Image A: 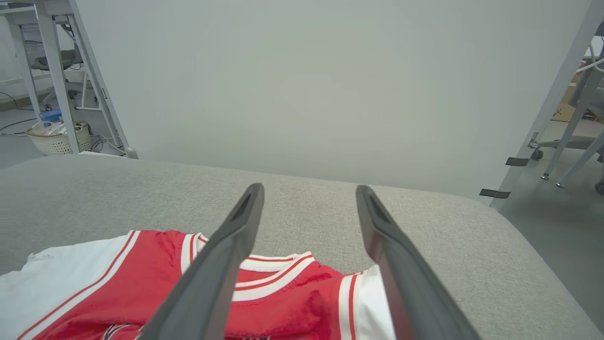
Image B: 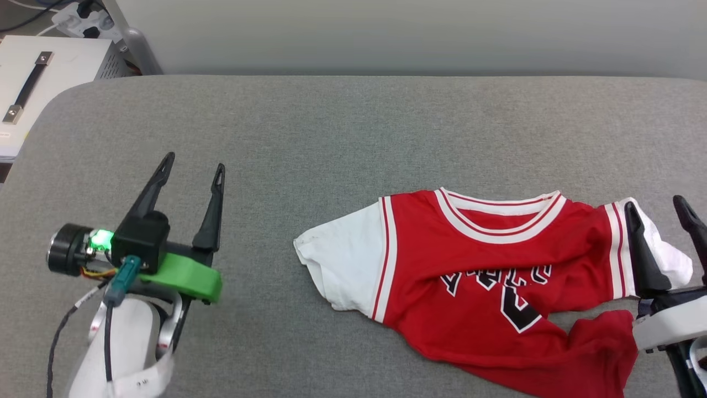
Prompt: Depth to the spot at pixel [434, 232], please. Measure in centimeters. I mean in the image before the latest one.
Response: 35.0 cm.

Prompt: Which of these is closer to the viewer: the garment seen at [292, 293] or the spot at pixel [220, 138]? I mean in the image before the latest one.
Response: The garment seen at [292, 293].

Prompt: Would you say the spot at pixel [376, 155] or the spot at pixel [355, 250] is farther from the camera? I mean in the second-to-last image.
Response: The spot at pixel [376, 155].

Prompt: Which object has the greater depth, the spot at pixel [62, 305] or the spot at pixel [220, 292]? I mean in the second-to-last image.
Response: The spot at pixel [62, 305].

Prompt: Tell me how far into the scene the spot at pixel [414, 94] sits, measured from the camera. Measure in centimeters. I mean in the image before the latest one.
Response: 50.8 cm.

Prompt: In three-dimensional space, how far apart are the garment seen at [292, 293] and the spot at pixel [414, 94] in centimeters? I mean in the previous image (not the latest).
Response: 48.2 cm.

